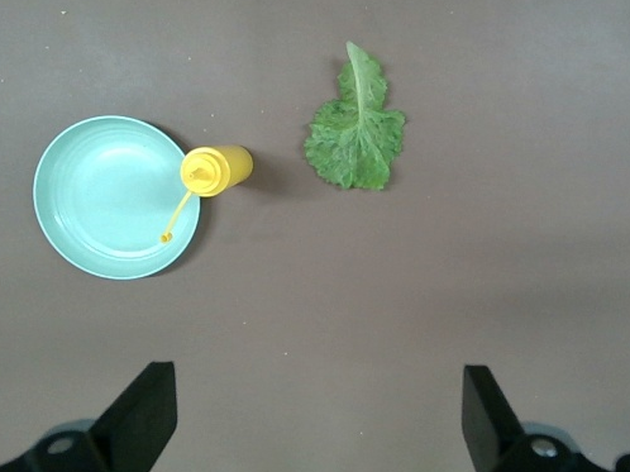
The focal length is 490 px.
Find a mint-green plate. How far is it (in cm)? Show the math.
Position in the image: (114, 196)
Endpoints: (86, 119), (142, 276)
Span in the image = √((142 − 86)² + (276 − 119)²) = 167 px
True span ≈ 20.0 cm
Depth = focal length × true span / span in the image = 490 × 20.0 / 167 = 58.7 cm
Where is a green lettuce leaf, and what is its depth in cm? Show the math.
Position in the image: (358, 133)
Endpoints: (334, 184), (384, 76)
Span in the image = √((384 − 334)² + (184 − 76)²) = 119 px
True span ≈ 14.4 cm
Depth = focal length × true span / span in the image = 490 × 14.4 / 119 = 59.3 cm
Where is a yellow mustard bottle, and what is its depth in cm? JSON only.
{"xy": [215, 171], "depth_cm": 45.4}
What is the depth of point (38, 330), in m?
0.63
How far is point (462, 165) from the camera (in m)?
0.61
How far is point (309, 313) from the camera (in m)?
0.64
